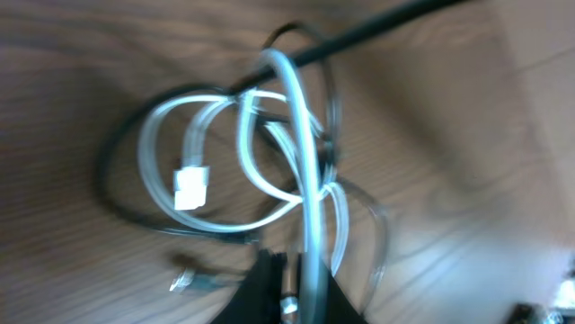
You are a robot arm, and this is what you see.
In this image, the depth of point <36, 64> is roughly 16 centimeters.
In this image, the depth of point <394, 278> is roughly 28 centimeters.
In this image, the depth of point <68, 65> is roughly 17 centimeters.
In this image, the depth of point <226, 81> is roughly 23 centimeters.
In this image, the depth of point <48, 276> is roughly 14 centimeters.
